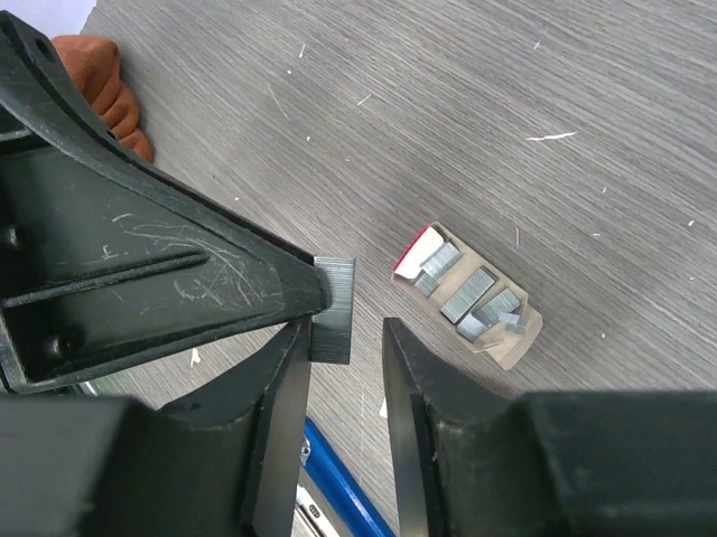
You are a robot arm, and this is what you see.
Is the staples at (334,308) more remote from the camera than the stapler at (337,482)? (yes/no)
no
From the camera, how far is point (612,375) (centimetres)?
Maybe 23.0 centimetres.
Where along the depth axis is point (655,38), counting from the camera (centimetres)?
I'd estimate 23.0 centimetres.
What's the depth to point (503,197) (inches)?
Estimated at 10.1 inches.
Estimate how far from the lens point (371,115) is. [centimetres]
29.5 centimetres or so.
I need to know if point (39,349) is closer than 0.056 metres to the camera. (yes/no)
no
